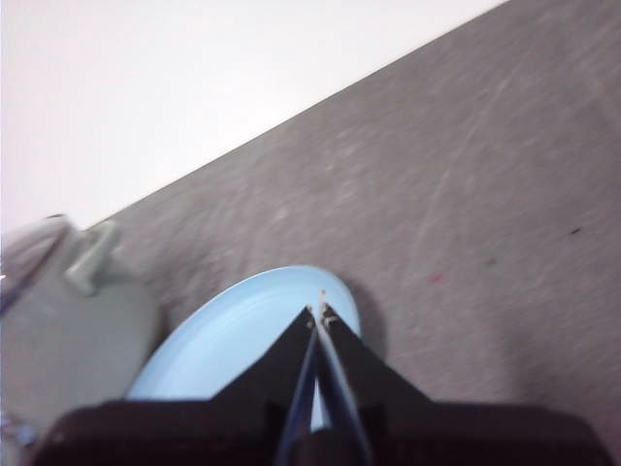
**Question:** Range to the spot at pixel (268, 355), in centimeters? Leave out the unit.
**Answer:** 9.6

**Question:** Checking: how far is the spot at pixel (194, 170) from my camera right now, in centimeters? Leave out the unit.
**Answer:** 86.8

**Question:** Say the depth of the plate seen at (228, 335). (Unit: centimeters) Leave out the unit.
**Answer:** 36.7

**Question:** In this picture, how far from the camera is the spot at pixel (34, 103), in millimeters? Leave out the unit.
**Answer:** 809

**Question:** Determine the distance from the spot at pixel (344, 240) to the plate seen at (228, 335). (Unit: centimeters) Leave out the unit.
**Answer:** 13.0

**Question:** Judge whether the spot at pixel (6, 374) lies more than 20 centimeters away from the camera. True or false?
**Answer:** true

